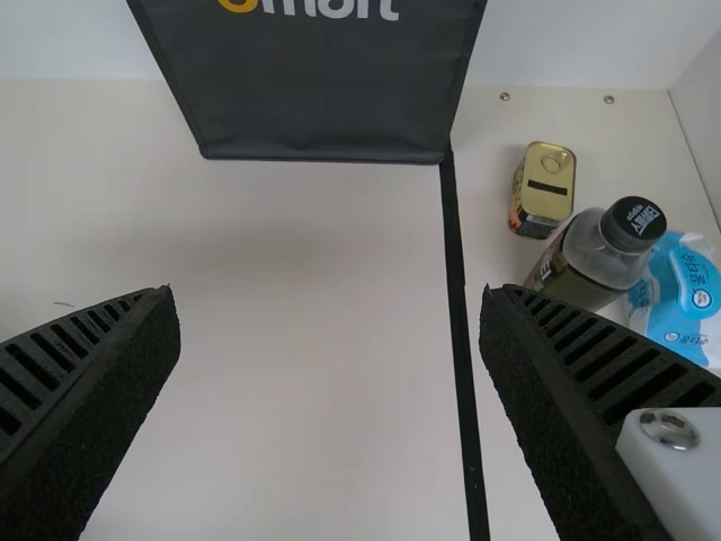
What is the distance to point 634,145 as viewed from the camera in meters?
0.554

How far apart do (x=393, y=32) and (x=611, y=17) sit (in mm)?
298

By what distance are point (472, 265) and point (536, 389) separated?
412 mm

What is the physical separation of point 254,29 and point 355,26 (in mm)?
89

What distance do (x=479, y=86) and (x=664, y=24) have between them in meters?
0.214

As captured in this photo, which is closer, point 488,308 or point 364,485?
point 488,308

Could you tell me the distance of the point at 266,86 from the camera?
1.438 feet

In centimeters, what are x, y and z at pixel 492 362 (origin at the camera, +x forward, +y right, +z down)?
(10.5, 3.1, 2.2)

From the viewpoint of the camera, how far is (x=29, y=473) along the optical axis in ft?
0.202

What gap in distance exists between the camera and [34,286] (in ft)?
1.521

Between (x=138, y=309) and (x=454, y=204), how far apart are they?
45.3 cm

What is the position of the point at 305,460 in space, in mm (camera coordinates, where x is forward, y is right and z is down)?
(399, -50, 172)

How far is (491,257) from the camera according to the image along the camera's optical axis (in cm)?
48.6

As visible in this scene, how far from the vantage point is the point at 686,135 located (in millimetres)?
560

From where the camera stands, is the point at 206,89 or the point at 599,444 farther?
the point at 206,89

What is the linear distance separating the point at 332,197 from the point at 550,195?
23.8cm

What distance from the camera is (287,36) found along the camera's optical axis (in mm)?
389

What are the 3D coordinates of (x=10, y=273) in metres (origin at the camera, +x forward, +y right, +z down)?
(0.470, -0.377, 0.004)

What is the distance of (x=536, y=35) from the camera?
526 millimetres

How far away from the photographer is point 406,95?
0.447m

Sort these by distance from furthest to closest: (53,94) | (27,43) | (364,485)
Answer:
1. (53,94)
2. (27,43)
3. (364,485)

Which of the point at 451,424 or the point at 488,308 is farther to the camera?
the point at 451,424

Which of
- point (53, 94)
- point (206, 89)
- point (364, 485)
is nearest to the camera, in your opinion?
point (364, 485)
